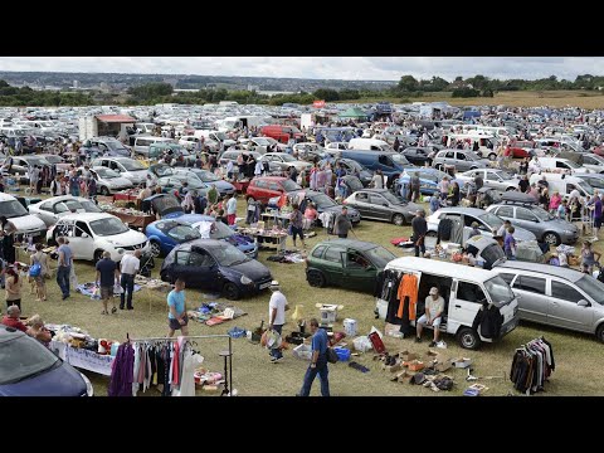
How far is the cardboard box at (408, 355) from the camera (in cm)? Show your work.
Edge pixels: (400, 357), (416, 354)
True size ~ 29.4 cm
Size in pixels = sqrt((416 - 400)**2 + (357 - 354)**2) = 16 px
Focal length ~ 660 px
Depth = focal length * true size / size in pixels = 660 * 29.4 / 16 = 1212.8 cm
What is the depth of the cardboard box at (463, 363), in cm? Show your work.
Edge pixels: (451, 363), (471, 363)
True size ~ 35.2 cm
Size in pixels = 471 - 451 = 20 px
Depth = focal length * true size / size in pixels = 660 * 35.2 / 20 = 1161.6 cm
